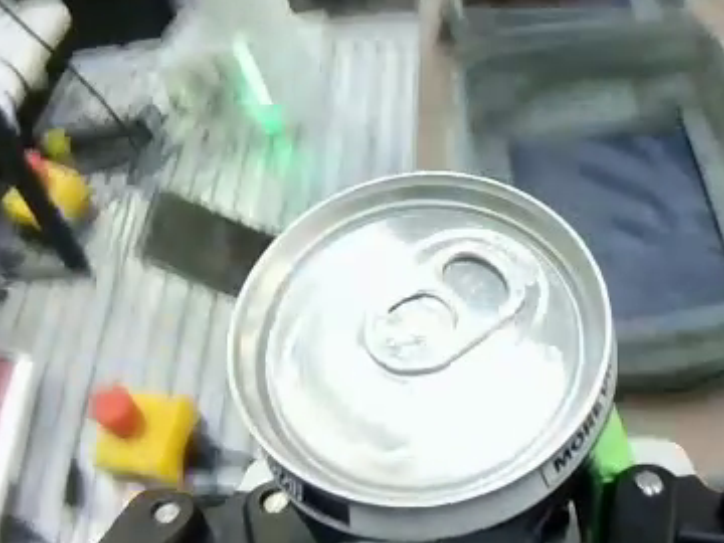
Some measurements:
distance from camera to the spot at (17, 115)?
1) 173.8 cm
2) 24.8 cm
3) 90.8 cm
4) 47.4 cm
3) 90.8 cm

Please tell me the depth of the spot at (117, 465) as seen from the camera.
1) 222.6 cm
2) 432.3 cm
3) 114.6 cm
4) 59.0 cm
4) 59.0 cm

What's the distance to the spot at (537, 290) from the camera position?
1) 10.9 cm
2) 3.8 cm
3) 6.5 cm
1) 10.9 cm

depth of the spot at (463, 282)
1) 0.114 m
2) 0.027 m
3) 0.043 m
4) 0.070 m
1) 0.114 m

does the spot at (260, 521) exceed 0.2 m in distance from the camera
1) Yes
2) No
2) No

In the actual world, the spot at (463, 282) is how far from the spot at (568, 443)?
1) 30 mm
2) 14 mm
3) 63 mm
1) 30 mm

